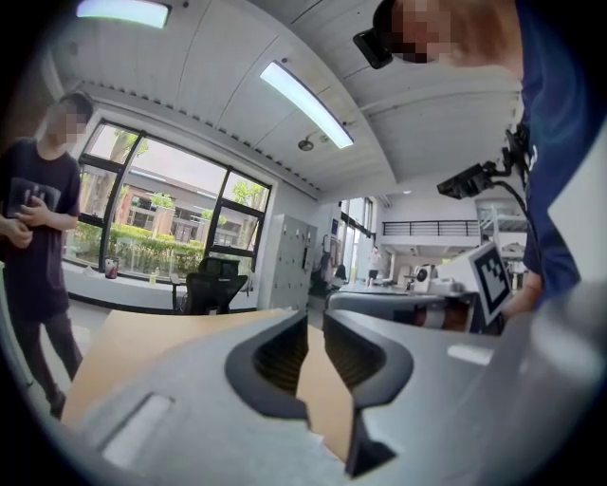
Range to the point at (256, 304) (feet)? Answer in a sentence.
=> It's 7.7 ft away.
The point at (297, 265) — depth (feet)? Answer in a sentence.
=> The camera is 8.2 ft from the point at (297, 265).
Which is farther away in this picture, the point at (408, 182) or the point at (235, 274)? Answer in a sentence.
=> That's the point at (408, 182).
Is it more than 20 ft from the camera to the point at (326, 201)? Reply YES or NO.
=> NO
Report the depth value at the point at (275, 260). Measure in feet. Tell me briefly.
=> 7.2 ft, roughly.
Find the distance between the point at (400, 136) and the camera. Measure in feet. Answer in a sentence.
=> Its depth is about 4.6 ft.
Please give distance of the point at (297, 265) from the point at (326, 201). Measure in feet. Tell me briefly.
=> Somewhere around 5.5 ft.
